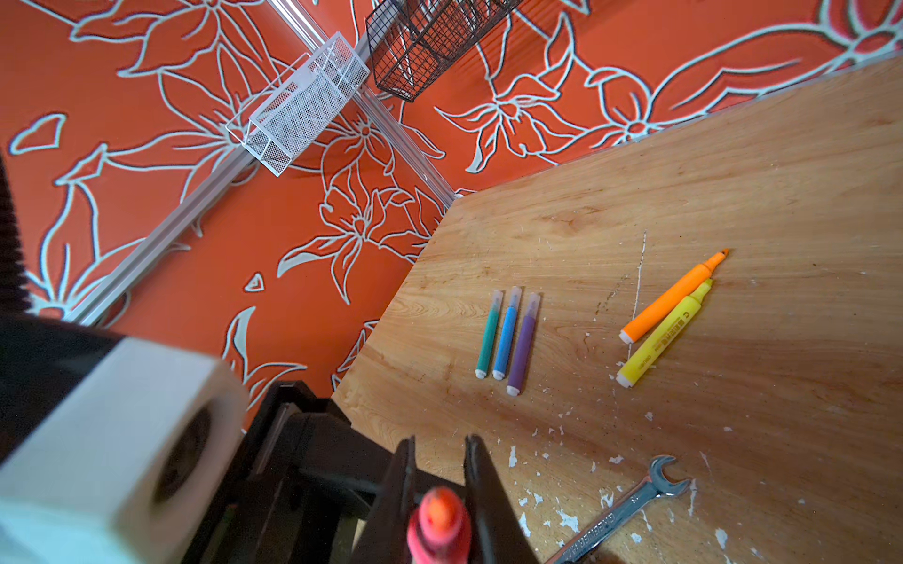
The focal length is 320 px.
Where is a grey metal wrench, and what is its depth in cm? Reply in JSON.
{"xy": [653, 486], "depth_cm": 23.8}
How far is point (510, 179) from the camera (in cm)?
76.5
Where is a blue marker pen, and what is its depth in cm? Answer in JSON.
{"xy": [503, 351], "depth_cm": 41.3}
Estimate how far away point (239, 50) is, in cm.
64.9
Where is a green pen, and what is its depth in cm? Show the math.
Position in the image: (496, 294)
Edge pixels: (479, 377), (500, 290)
Size in the image = √((500 - 479)² + (377 - 290)²) = 89 px
True size ≈ 13.7 cm
Depth = focal length · true size / size in the image = 320 · 13.7 / 89 = 49.3 cm
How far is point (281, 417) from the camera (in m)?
0.136
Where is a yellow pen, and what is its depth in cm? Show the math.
Position in the image: (682, 314)
Edge pixels: (620, 384), (712, 279)
Size in the image = √((712 - 620)² + (384 - 279)²) = 140 px
True size ≈ 12.6 cm
Depth = focal length · true size / size in the image = 320 · 12.6 / 140 = 28.8 cm
